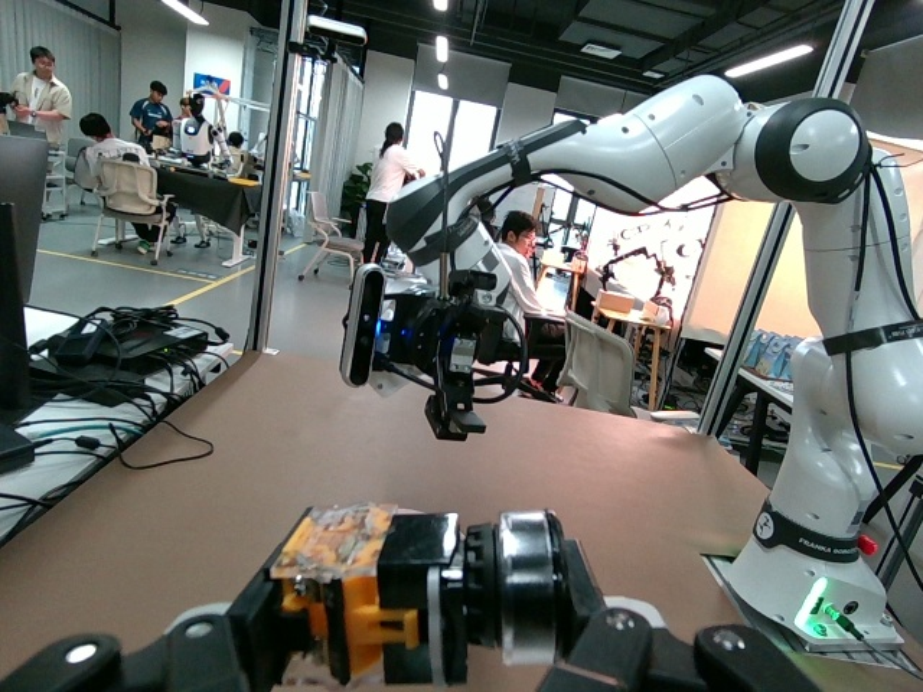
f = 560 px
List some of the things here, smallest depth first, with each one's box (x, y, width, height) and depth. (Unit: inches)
1. wooden desk: [0, 353, 766, 322]; 26.2 in
2. black computer monitor: [0, 203, 30, 219]; 35.9 in
3. black computer monitor: [0, 136, 48, 167]; 45.2 in

